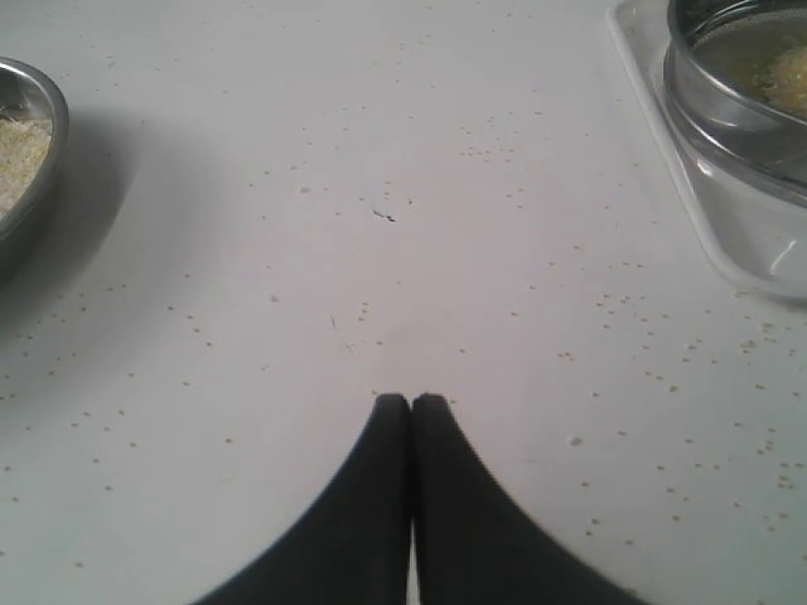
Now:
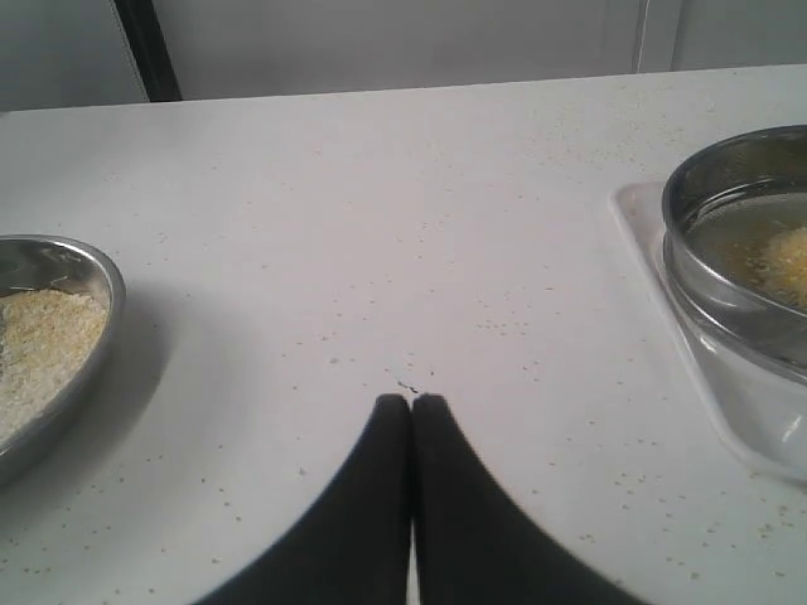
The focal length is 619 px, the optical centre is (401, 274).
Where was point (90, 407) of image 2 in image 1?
[44, 238]
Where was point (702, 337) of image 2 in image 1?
[699, 160]
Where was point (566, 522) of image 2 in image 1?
[545, 342]
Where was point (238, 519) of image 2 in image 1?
[209, 345]
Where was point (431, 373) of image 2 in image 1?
[410, 202]
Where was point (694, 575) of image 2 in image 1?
[672, 388]
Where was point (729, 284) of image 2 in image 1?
[736, 95]
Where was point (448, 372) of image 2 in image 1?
[427, 200]
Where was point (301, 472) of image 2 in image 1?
[274, 299]
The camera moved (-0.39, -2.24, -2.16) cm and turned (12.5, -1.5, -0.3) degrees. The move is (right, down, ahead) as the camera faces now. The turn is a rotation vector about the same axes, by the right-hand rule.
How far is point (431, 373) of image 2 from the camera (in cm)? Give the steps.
Match in image 1: (410, 202)
Lens distortion: small
Without the rotation = (410, 202) rotated by (-12.5, 1.5, 0.3) degrees = (426, 338)
Shift in y = 338 - 373 = -35 px
Pixels from centre = 338 - 274 = 64 px
Depth = (focal length · move down - pixels from centre · move ahead) / shift = (619 · (-2.24) - 64 · (-2.16)) / (-35) = (-1386.56 - (-138.24)) / (-35) = -1248.32 / (-35) = 35.7 cm
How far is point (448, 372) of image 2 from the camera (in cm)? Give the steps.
Match in image 1: (427, 200)
Lens distortion: small
Without the rotation = (427, 200) rotated by (-12.5, 1.5, 0.3) degrees = (443, 336)
Shift in y = 336 - 372 = -36 px
Pixels from centre = 336 - 274 = 62 px
Depth = (focal length · move down - pixels from centre · move ahead) / shift = (619 · (-2.24) - 62 · (-2.16)) / (-36) = (-1386.56 - (-133.92)) / (-36) = -1252.64 / (-36) = 34.8 cm
